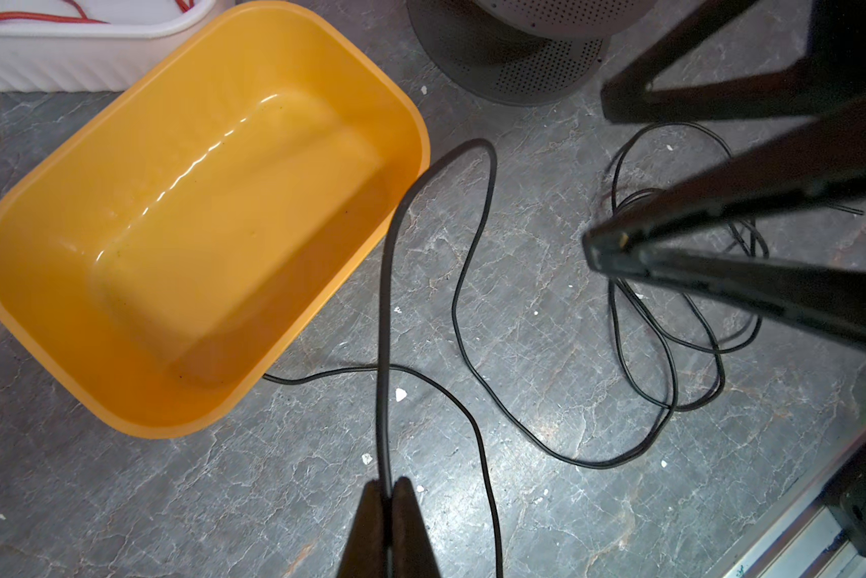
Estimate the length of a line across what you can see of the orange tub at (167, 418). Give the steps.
True size ≈ 24.4 cm
Edge pixels: (50, 373), (359, 51)
Size in pixels = √((359 - 50)² + (373 - 51)²) = 446 px
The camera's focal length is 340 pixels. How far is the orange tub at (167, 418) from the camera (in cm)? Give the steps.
Depth = focal length × true size / size in pixels = 340 × 24.4 / 446 = 18.6 cm
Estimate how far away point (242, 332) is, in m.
0.25
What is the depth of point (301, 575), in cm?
23.1
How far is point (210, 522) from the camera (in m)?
0.23
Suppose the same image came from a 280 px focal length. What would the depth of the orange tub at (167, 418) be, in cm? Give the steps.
Depth = focal length × true size / size in pixels = 280 × 24.4 / 446 = 15.3 cm
